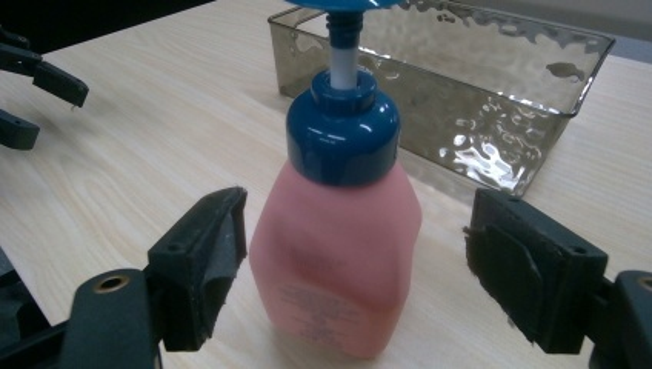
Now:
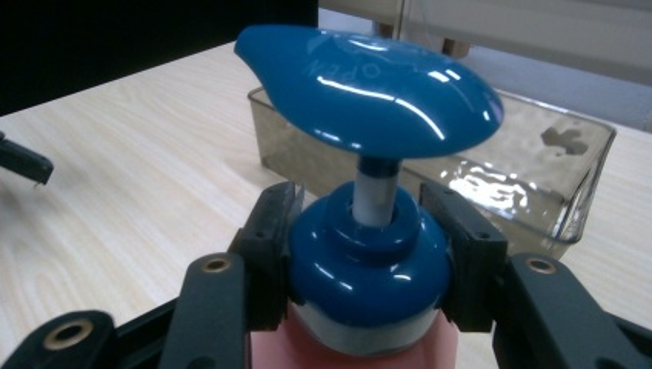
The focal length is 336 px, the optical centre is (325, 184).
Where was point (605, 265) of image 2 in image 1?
[600, 167]
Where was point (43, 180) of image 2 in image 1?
[79, 103]
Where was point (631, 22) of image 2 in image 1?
out of view
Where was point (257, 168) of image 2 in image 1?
[276, 96]
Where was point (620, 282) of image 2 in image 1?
[613, 179]
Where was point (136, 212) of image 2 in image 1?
[166, 133]
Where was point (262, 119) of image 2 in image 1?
[281, 42]
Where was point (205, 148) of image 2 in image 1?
[224, 82]
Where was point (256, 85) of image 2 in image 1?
[267, 29]
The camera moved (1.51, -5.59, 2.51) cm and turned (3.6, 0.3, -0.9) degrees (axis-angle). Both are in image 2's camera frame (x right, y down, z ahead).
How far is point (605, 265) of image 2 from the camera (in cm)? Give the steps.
Match in image 1: (600, 167)
Lens distortion: small
Corrected for the turn = (600, 167) rotated by (-3.6, -0.3, 0.9) degrees = (597, 192)
Parallax in y = 192 - 265 = -73 px
Pixels from centre = 192 - 184 = 8 px
Depth = (focal length * move down - pixels from centre * move ahead) / parallax = (336 * (-5.59) - 8 * 2.51) / (-73) = (-1878.24 - 20.08) / (-73) = -1898.32 / (-73) = 26.0 cm
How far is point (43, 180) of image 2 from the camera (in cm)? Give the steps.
Match in image 1: (79, 103)
Lens distortion: small
Corrected for the turn = (79, 103) rotated by (-3.6, -0.3, 0.9) degrees = (81, 121)
Parallax in y = 121 - 180 = -59 px
Pixels from centre = 121 - 184 = -63 px
Depth = (focal length * move down - pixels from centre * move ahead) / parallax = (336 * (-5.59) - (-63) * 2.51) / (-59) = (-1878.24 - (-158.13)) / (-59) = -1720.11 / (-59) = 29.2 cm
